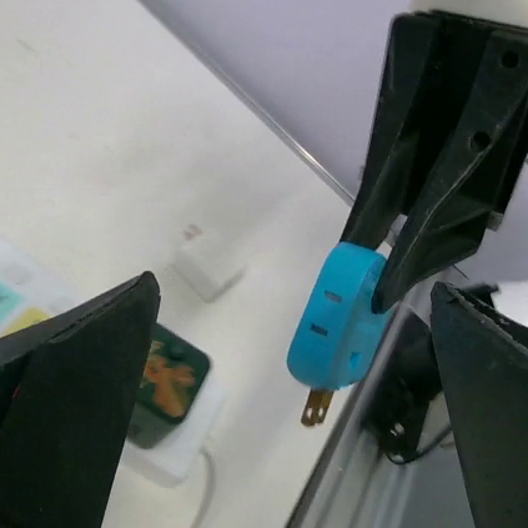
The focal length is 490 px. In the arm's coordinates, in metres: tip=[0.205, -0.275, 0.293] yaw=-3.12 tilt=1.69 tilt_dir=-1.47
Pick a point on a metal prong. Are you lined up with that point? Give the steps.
Metal prong: at (318, 402)
Spot straight below the gripper: (57, 526)
Offset right in the picture ≈ 0.042 m
Offset up in the picture ≈ -0.003 m
Picture right, in the arm's axes = (cos(yaw), sin(yaw)) = (cos(-3.12), sin(-3.12)) = (-1.000, -0.022)
Picture up, in the arm's axes = (-sin(yaw), cos(yaw)) = (0.022, -1.000)
Move = offset right · picture right + offset up · picture up = 0.042 · (-1.000, -0.022) + (-0.003) · (0.022, -1.000) = (-0.042, 0.002) m
Goal = tip + move = (0.205, -0.275) + (-0.042, 0.002) = (0.163, -0.273) m
Distance to move = √((-0.042)² + 0.002²) = 0.042 m
Lined up (within 0.02 m)? 0.042 ≥ 0.02, so no
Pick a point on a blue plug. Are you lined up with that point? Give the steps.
Blue plug: at (337, 335)
Spot straight below the gripper: (57, 526)
Offset right in the picture ≈ 0.028 m
Offset up in the picture ≈ 0.005 m
Picture right, in the arm's axes = (cos(yaw), sin(yaw)) = (cos(-3.12), sin(-3.12)) = (-1.000, -0.022)
Picture up, in the arm's axes = (-sin(yaw), cos(yaw)) = (0.022, -1.000)
Move = offset right · picture right + offset up · picture up = 0.028 · (-1.000, -0.022) + 0.005 · (0.022, -1.000) = (-0.028, -0.006) m
Goal = tip + move = (0.205, -0.275) + (-0.028, -0.006) = (0.177, -0.281) m
Distance to move = √((-0.028)² + (-0.006)²) = 0.029 m
Lined up (within 0.02 m)? 0.029 ≥ 0.02, so no
